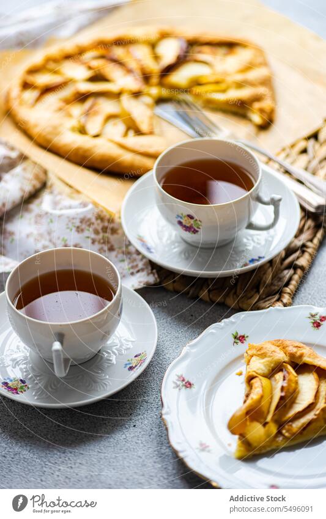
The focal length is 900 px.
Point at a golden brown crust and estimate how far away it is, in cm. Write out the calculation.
Position in the image: (104, 148)
Endpoints: (11, 113), (270, 76)
Size in the image = sqrt((270 - 11)^2 + (113 - 76)^2) = 262 px
True size: about 26.0 cm
Distance = focal length * true size / size in the image = 900 * 26.0 / 262 = 89.3 cm
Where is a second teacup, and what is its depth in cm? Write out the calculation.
Position in the image: (212, 214)
Endpoints: (159, 156), (267, 229)
Size in the image = sqrt((267 - 159)^2 + (229 - 156)^2) = 130 px
True size: about 11.0 cm
Distance = focal length * true size / size in the image = 900 * 11.0 / 130 = 76.2 cm
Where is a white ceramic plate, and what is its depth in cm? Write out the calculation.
Position in the image: (215, 258)
Endpoints: (125, 231), (293, 234)
Size in the image = sqrt((293 - 125)^2 + (234 - 231)^2) = 168 px
True size: about 14.6 cm
Distance = focal length * true size / size in the image = 900 * 14.6 / 168 = 78.2 cm
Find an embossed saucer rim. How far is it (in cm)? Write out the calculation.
Position in the image: (215, 250)
Endpoints: (126, 235), (295, 233)
Size in the image = sqrt((295 - 126)^2 + (235 - 233)^2) = 169 px
True size: about 14.4 cm
Distance = focal length * true size / size in the image = 900 * 14.4 / 169 = 76.7 cm
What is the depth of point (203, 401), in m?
0.647
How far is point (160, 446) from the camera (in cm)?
65.2
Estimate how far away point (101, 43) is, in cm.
95.8
